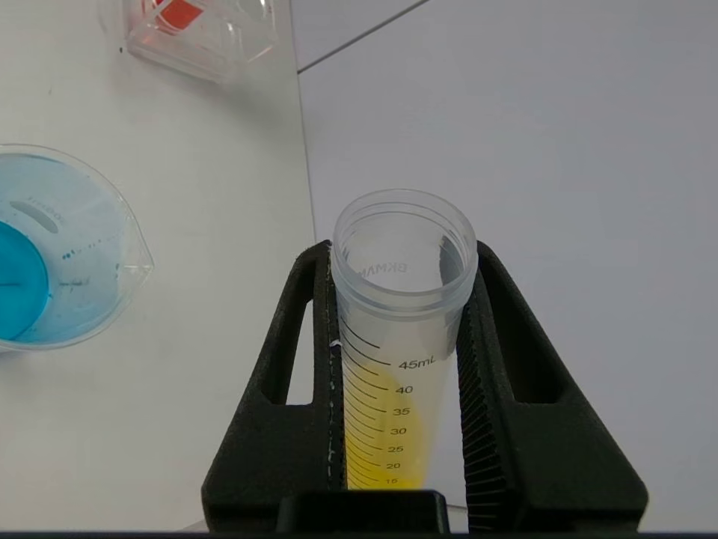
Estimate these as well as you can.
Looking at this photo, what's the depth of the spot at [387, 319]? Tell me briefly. Maybe 10.4 centimeters.
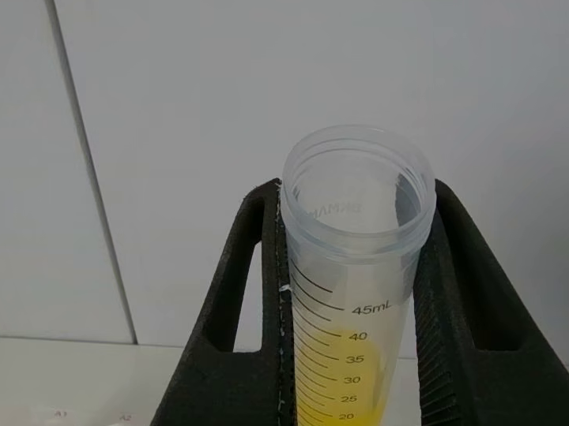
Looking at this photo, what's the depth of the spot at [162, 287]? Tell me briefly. Maybe 37.5 centimeters.
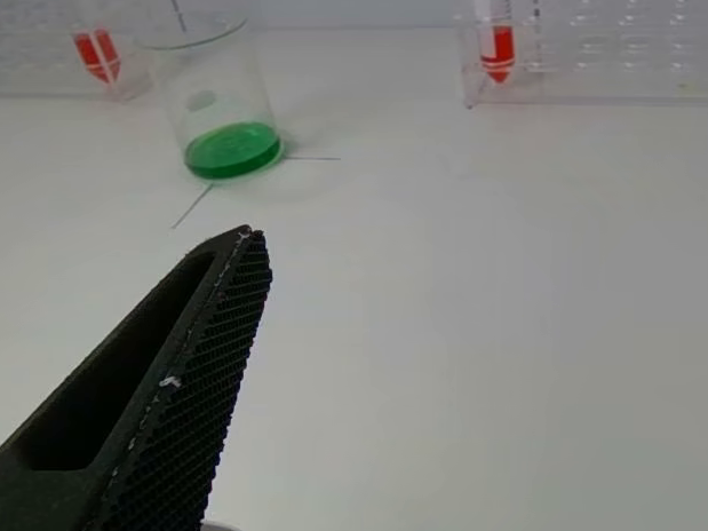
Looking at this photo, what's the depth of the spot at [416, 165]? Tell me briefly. Maybe 54.6 centimeters.
